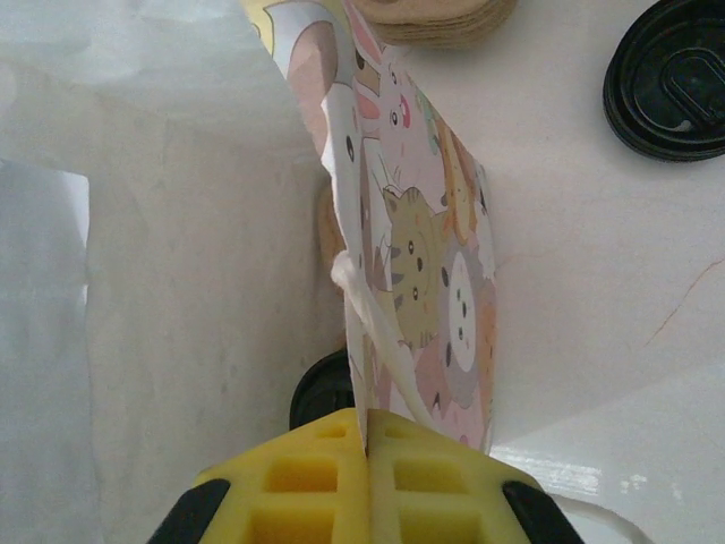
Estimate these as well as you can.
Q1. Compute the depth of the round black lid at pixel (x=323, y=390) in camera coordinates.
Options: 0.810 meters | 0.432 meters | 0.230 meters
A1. 0.230 meters

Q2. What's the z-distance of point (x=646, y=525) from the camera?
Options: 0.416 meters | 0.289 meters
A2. 0.289 meters

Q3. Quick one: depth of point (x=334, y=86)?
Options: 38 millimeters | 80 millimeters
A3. 80 millimeters

